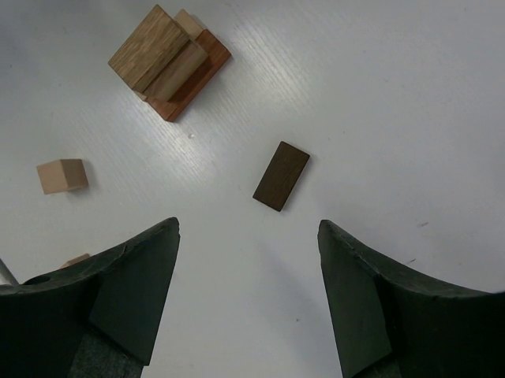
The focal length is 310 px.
In image pixel coordinates, with x growing rightward, does the cube @ <64, 175> have a larger x value than the dark brown block @ <286, 165>? Answer: no
Which way, right or left in the image, would the cube @ <64, 175> be shoved if the dark brown block @ <286, 165> were pushed straight into it? Answer: left
